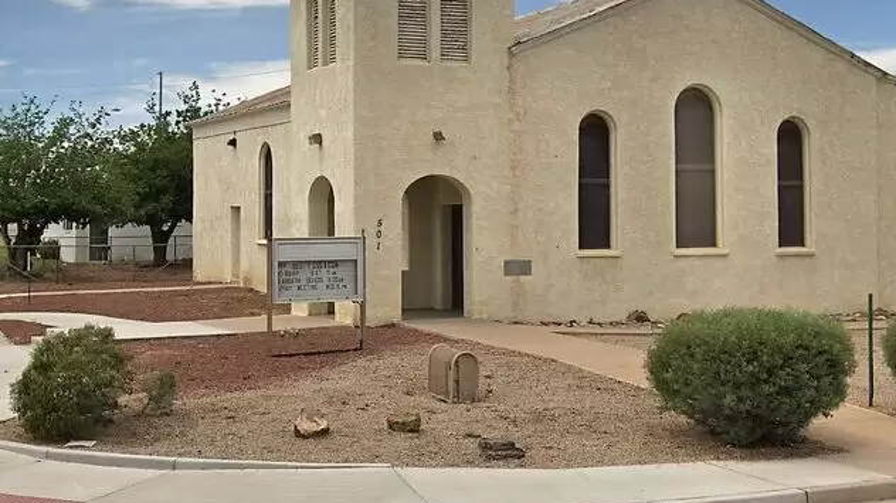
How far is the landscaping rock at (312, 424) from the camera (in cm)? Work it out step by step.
Opposite edges: (293, 425), (330, 425)
Actual size ≈ 34.1 cm
Apparent size = 330 - 293 = 37 px
Focal length ≈ 1400 px
Depth = focal length · actual size / apparent size = 1400 · 34.1 / 37 = 1290.3 cm
